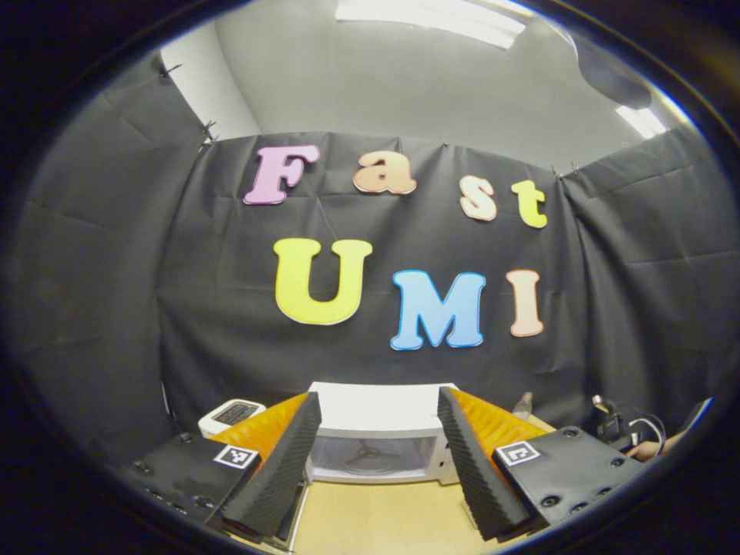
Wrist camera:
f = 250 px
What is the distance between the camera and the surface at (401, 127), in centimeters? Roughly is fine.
195 centimeters.
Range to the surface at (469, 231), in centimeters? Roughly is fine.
94 centimeters.
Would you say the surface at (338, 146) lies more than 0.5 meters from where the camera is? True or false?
True.
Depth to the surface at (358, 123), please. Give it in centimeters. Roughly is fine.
199 centimeters.
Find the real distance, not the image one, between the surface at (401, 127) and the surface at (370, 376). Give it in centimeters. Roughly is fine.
235 centimeters.
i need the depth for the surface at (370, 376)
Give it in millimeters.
813 millimeters.
